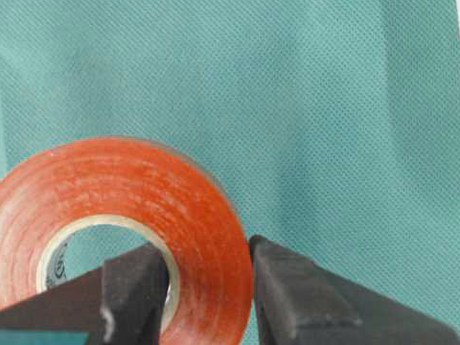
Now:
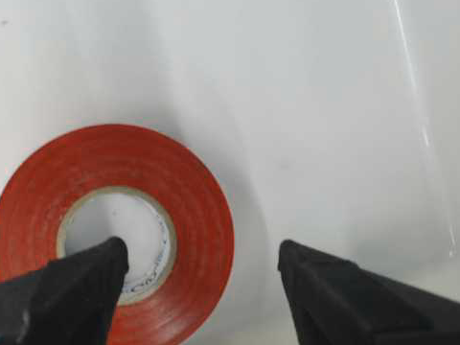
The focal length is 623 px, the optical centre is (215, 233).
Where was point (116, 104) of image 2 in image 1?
out of view
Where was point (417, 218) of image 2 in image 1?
out of view
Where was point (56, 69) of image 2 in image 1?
out of view
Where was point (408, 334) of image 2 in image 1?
on the gripper
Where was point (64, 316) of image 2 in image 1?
on the gripper
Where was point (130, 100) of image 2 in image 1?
out of view
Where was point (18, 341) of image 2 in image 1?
on the gripper
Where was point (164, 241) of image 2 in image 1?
out of view
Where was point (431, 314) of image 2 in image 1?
on the gripper
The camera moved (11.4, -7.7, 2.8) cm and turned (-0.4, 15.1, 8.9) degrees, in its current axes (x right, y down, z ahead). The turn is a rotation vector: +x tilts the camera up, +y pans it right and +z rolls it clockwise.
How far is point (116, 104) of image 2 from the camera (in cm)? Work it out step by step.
Same point in image 1: out of view, so can't triangulate
Depth ≈ 20.7 cm
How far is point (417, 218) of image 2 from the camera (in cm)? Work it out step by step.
Same point in image 1: out of view, so can't triangulate
Depth ≈ 23.4 cm
